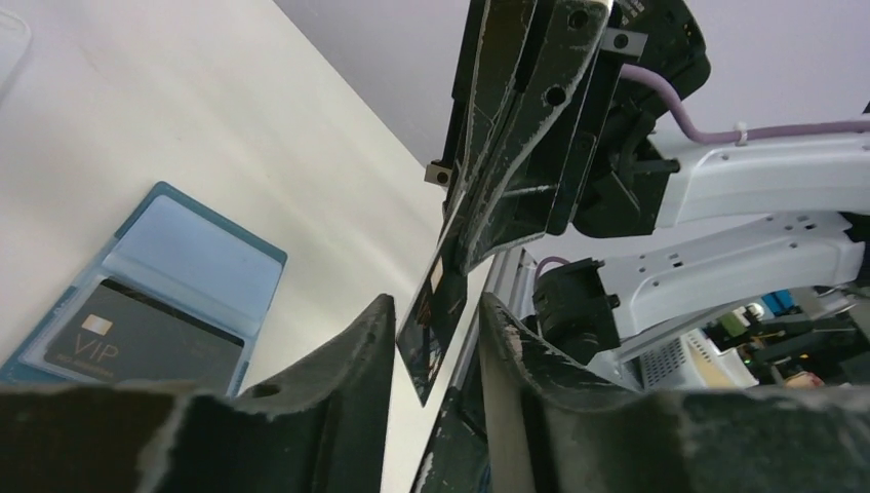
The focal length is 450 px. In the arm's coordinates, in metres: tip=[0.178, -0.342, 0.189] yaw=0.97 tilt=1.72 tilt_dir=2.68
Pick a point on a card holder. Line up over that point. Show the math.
Card holder: at (183, 266)
Where the gripper would land: (209, 480)
Error right in the picture ≈ -0.069 m
Error up in the picture ≈ 0.108 m
Picture right, in the arm's axes = (cos(yaw), sin(yaw)) = (cos(0.97), sin(0.97)) = (0.565, 0.825)
Picture up, in the arm's axes = (-sin(yaw), cos(yaw)) = (-0.825, 0.565)
Move = error right × picture right + error up × picture up = -0.069 × (0.565, 0.825) + 0.108 × (-0.825, 0.565) = (-0.128, 0.004) m
New position = tip + move = (0.178, -0.342) + (-0.128, 0.004) = (0.050, -0.338) m
Length of the move = √((-0.128)² + 0.004²) = 0.128 m
Lined up before moving (within 0.02 m)? 0.128 ≥ 0.02, so no
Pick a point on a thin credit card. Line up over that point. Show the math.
Thin credit card: at (128, 339)
Where the gripper would land: (209, 480)
Error right in the picture ≈ -0.071 m
Error up in the picture ≈ 0.049 m
Picture right, in the arm's axes = (cos(yaw), sin(yaw)) = (cos(0.97), sin(0.97)) = (0.565, 0.825)
Picture up, in the arm's axes = (-sin(yaw), cos(yaw)) = (-0.825, 0.565)
Move = error right × picture right + error up × picture up = -0.071 × (0.565, 0.825) + 0.049 × (-0.825, 0.565) = (-0.081, -0.031) m
New position = tip + move = (0.178, -0.342) + (-0.081, -0.031) = (0.097, -0.373) m
Length of the move = √((-0.081)² + (-0.031)²) = 0.087 m
Lined up before moving (within 0.02 m)? 0.087 ≥ 0.02, so no
